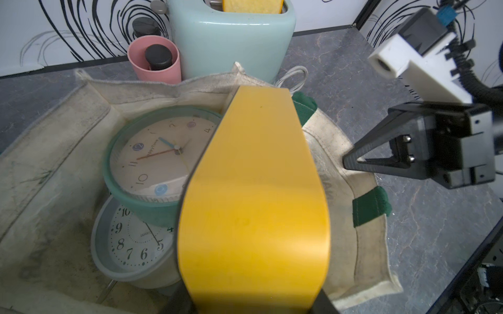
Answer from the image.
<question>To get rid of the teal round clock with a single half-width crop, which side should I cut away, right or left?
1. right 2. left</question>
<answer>2.</answer>
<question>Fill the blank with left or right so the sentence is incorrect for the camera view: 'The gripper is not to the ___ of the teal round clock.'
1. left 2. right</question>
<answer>2.</answer>
